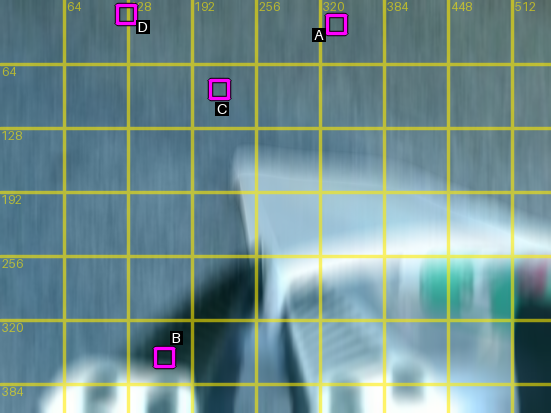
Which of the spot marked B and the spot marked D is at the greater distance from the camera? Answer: spot marked D
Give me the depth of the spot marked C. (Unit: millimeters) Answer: 322
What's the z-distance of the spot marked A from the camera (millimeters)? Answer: 330
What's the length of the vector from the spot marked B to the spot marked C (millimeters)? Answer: 271
